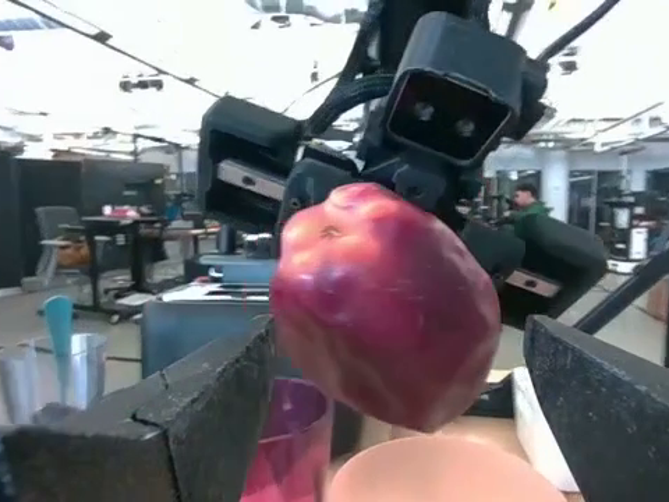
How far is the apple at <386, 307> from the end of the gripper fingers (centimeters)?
0.8 centimeters
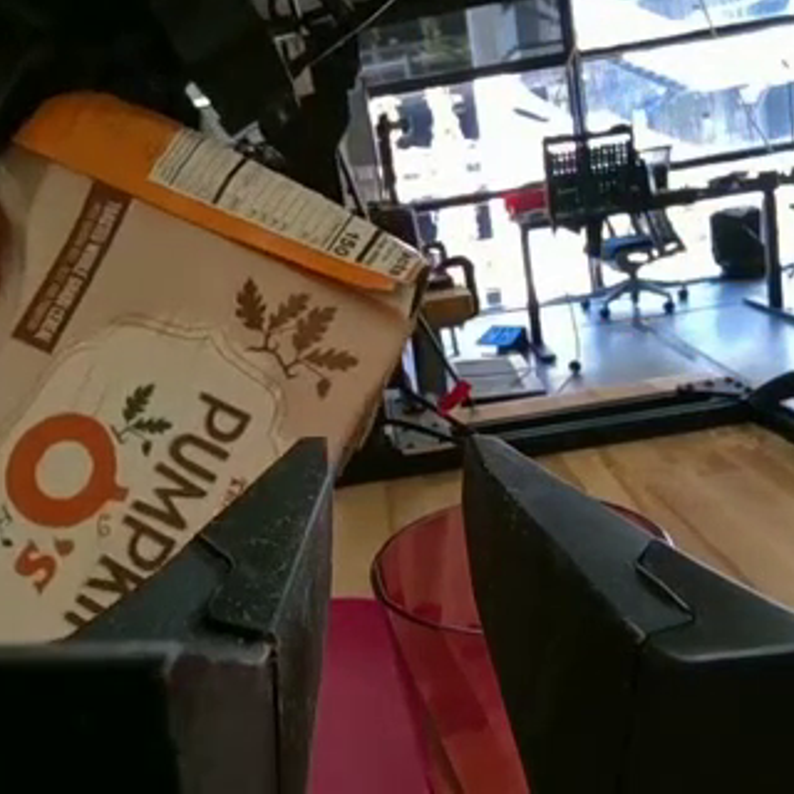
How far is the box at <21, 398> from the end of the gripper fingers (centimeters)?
20.2 centimeters
